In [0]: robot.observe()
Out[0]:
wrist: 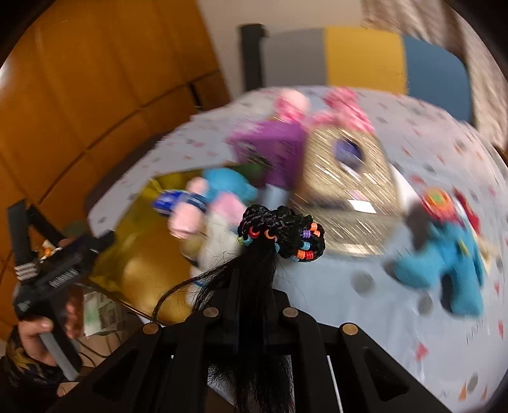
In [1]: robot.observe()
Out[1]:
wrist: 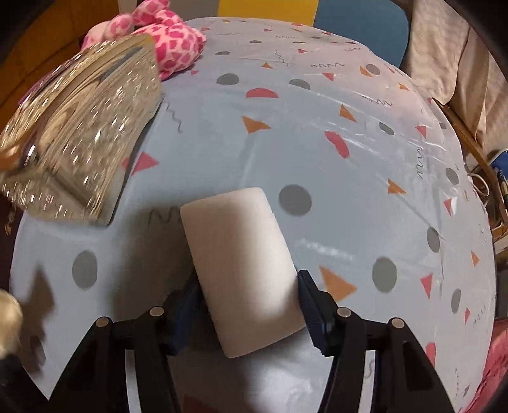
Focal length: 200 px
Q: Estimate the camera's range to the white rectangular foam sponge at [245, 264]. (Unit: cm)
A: About 10.4cm.
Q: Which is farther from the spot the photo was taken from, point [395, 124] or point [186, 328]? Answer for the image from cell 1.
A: Point [395, 124].
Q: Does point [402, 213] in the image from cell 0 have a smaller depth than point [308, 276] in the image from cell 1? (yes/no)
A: No.
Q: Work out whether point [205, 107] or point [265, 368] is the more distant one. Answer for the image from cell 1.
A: Point [205, 107].
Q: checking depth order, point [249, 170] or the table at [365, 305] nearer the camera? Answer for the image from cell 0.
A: The table at [365, 305].
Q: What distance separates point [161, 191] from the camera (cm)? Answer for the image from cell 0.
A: About 42.6cm.
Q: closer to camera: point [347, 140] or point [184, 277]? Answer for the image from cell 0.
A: Point [347, 140].
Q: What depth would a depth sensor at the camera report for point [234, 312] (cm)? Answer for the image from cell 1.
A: About 9.5cm.
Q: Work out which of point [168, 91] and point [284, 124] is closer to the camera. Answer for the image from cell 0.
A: Point [284, 124].
